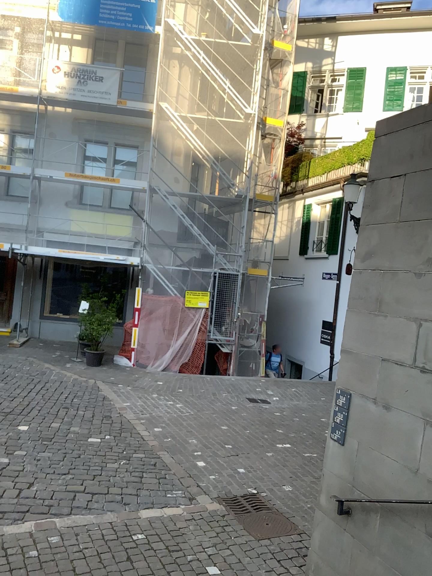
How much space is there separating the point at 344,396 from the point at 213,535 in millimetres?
2003

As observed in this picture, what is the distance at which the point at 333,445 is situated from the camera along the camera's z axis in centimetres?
337

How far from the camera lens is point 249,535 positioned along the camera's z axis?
436cm

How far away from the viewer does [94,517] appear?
4.43 m

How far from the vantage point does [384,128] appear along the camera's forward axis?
3184 millimetres

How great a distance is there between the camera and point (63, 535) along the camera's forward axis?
13.4 feet

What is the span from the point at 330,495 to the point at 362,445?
51 centimetres

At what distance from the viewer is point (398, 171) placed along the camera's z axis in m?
3.06

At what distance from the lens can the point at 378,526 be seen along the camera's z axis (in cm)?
287

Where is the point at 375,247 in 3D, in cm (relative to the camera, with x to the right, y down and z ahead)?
(106, -23, 319)

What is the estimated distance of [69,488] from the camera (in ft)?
16.1

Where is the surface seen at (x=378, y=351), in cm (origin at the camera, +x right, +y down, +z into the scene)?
(103, 44, 305)

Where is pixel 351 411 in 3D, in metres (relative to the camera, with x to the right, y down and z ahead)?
(0.91, 0.87, 3.22)

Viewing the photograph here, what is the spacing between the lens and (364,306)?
10.5ft
